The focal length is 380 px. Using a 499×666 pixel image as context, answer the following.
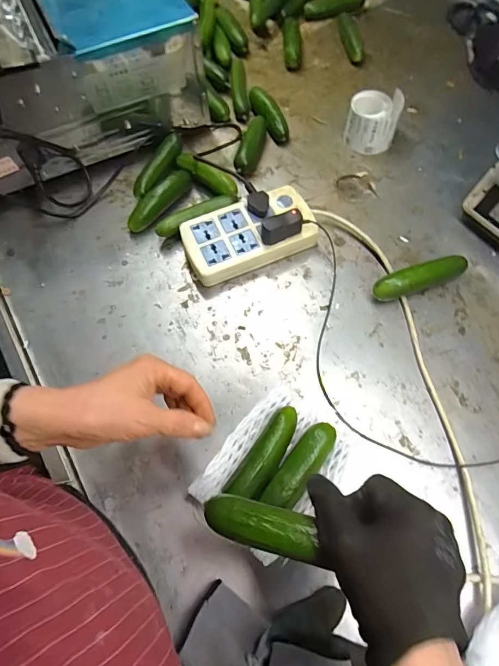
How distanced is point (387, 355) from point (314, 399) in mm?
111

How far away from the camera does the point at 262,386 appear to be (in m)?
0.48

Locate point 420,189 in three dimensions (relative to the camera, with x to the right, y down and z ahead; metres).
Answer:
(0.261, -0.219, 0.586)

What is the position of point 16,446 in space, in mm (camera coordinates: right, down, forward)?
(-179, 87, 294)

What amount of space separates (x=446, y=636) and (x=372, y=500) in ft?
0.26

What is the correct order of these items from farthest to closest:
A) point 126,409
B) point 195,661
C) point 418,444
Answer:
point 418,444 > point 195,661 > point 126,409

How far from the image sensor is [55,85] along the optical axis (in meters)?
0.49

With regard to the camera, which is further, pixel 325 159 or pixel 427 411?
pixel 325 159

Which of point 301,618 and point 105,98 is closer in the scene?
point 301,618

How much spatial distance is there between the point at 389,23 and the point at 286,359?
72.1cm

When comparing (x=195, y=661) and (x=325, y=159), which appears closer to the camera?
(x=195, y=661)

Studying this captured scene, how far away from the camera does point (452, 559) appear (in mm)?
248

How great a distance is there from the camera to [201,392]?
0.35 m

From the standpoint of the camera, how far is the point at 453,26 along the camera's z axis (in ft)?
2.45

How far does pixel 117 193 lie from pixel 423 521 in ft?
1.93

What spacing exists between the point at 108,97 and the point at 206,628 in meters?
0.64

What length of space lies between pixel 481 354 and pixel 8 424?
508 mm

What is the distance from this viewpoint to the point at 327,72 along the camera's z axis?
70.0 cm

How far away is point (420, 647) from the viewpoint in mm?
209

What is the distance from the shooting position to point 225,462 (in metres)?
0.41

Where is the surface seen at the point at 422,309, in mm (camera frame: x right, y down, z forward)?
(229, -31, 507)

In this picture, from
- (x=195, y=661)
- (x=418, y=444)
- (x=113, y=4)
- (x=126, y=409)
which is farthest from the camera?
(x=113, y=4)

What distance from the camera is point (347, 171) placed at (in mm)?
602
